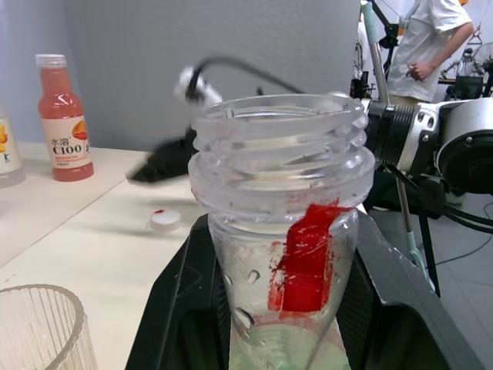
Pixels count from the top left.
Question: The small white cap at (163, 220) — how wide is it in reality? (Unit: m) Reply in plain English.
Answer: Side to side, the width of the small white cap at (163, 220) is about 0.036 m.

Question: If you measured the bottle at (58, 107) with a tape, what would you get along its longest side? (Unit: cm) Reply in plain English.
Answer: The span of the bottle at (58, 107) along its longest direction is 20.0 cm.

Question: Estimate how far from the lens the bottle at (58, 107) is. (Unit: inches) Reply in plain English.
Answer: In camera coordinates, the bottle at (58, 107) has a depth of 18.9 in.

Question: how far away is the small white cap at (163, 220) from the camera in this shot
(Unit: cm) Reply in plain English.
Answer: The small white cap at (163, 220) appears at a camera distance of 37.9 cm.

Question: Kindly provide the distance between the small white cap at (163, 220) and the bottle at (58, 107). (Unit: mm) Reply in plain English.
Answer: Going straight from the small white cap at (163, 220) to the bottle at (58, 107) covers 276 mm.

